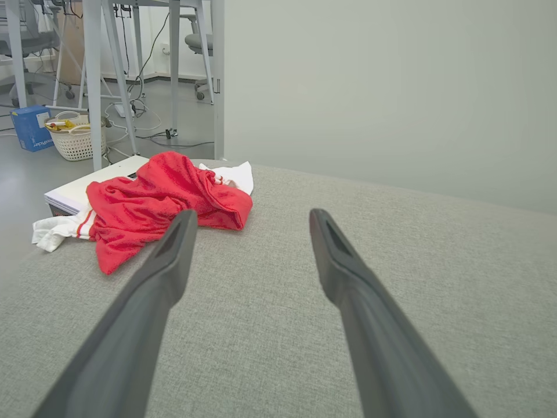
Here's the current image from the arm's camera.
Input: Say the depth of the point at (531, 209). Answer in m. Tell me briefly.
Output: 0.674 meters, roughly.
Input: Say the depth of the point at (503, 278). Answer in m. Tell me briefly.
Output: 0.303 meters, roughly.
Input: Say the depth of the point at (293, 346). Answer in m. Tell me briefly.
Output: 0.222 meters, roughly.
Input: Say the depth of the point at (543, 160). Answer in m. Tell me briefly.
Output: 0.617 meters, roughly.
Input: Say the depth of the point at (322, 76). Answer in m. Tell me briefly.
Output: 0.623 meters, roughly.
